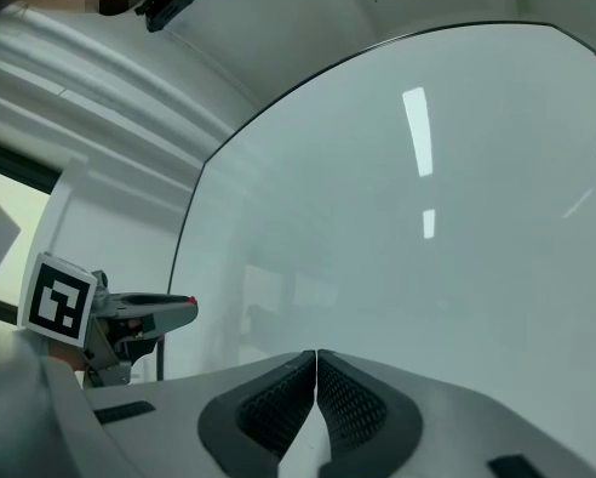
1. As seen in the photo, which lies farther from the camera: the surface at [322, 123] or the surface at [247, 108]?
As for the surface at [322, 123] and the surface at [247, 108], the farther away is the surface at [247, 108].
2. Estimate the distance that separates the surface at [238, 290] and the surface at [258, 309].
The 3D distance between the surface at [238, 290] and the surface at [258, 309] comes to 5.9cm.
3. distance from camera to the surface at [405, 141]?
Along the camera's viewing axis, the surface at [405, 141] is 17.7cm out.
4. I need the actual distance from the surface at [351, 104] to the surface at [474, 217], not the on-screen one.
Measured in 3D, the distance from the surface at [351, 104] to the surface at [474, 217] is 25.6cm.
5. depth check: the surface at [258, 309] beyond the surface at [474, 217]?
yes
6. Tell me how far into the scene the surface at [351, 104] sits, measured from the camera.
In camera coordinates, the surface at [351, 104] has a depth of 26.0cm.
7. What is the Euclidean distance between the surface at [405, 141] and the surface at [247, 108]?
The direct distance between the surface at [405, 141] and the surface at [247, 108] works out to 207.1cm.
